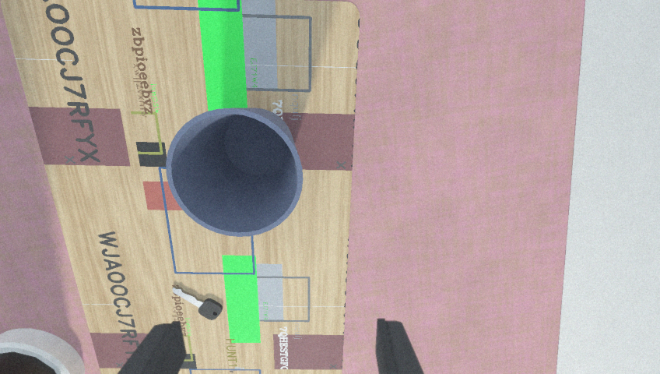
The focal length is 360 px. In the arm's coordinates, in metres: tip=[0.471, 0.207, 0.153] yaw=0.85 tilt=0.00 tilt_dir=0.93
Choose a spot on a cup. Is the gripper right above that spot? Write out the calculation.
Cup: pixel (235, 171)
Where the gripper would land: (310, 140)
Offset right in the picture ≈ -0.057 m
Offset up in the picture ≈ -0.021 m
Picture right, in the arm's axes = (cos(yaw), sin(yaw)) = (cos(0.85), sin(0.85)) = (0.660, 0.751)
Picture up, in the arm's axes = (-sin(yaw), cos(yaw)) = (-0.751, 0.660)
Move = offset right × picture right + offset up × picture up = -0.057 × (0.660, 0.751) + (-0.021) × (-0.751, 0.660) = (-0.022, -0.057) m
Goal = tip + move = (0.471, 0.207) + (-0.022, -0.057) = (0.449, 0.150) m
Length of the move = √((-0.022)² + (-0.057)²) = 0.061 m
Lined up (within 0.02 m)? 0.061 ≥ 0.02, so no
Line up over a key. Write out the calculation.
Key: pixel (203, 305)
Where the gripper would land: (310, 140)
Offset right in the picture ≈ -0.101 m
Offset up in the picture ≈ -0.151 m
Picture right, in the arm's axes = (cos(yaw), sin(yaw)) = (cos(0.85), sin(0.85)) = (0.660, 0.751)
Picture up, in the arm's axes = (-sin(yaw), cos(yaw)) = (-0.751, 0.660)
Move = offset right × picture right + offset up × picture up = -0.101 × (0.660, 0.751) + (-0.151) × (-0.751, 0.660) = (0.047, -0.176) m
Goal = tip + move = (0.471, 0.207) + (0.047, -0.176) = (0.518, 0.031) m
Length of the move = √(0.047² + (-0.176)²) = 0.182 m
Lined up to begin with (within 0.02 m)? 0.182 ≥ 0.02, so no
